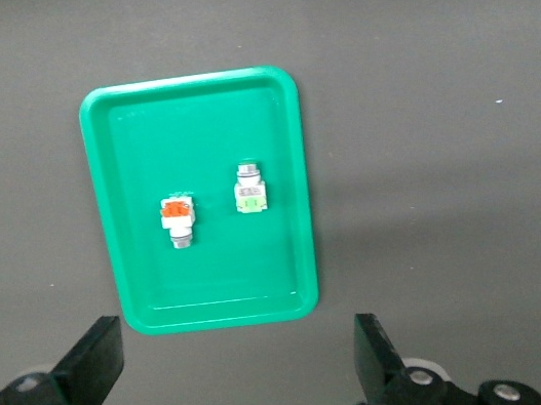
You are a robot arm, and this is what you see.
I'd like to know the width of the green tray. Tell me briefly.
Roughly 26.1cm.
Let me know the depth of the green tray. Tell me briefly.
Approximately 50.8cm.
